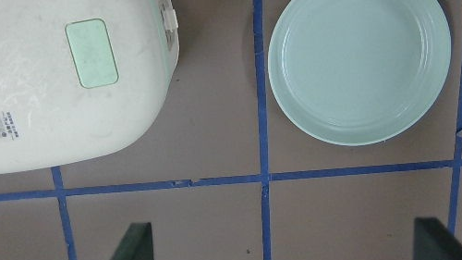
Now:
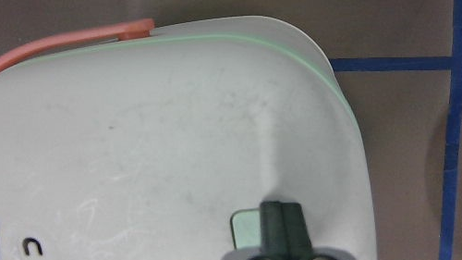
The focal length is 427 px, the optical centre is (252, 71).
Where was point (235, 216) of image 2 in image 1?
[67, 26]
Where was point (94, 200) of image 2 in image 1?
out of view
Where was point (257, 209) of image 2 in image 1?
[79, 21]
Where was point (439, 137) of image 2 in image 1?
[249, 29]
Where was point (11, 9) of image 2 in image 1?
out of view
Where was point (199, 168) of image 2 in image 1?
out of view
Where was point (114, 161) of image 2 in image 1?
out of view
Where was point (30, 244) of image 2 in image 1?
out of view
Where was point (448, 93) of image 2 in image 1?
out of view
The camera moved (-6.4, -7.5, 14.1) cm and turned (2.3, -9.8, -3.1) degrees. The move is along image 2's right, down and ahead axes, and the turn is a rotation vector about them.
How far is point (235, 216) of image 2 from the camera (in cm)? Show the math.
Match in image 1: (67, 26)
Lens distortion: small
With the camera's turn undone = (67, 26) rotated by (-2.3, 9.8, 3.1) degrees = (151, 38)
Disparity in y = 38 - 216 = -178 px
Pixels from centre = 38 - 71 = -33 px
Depth = (focal length · move down - pixels from centre · move ahead) / disparity = (427 · (-7.5) - (-33) · 14.1) / (-178) = (-3202.5 - (-465.3)) / (-178) = -2737.2 / (-178) = 15.4 cm
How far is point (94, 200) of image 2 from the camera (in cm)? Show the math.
Match in image 1: out of view, so can't triangulate
Depth by eye ≈ 15.9 cm
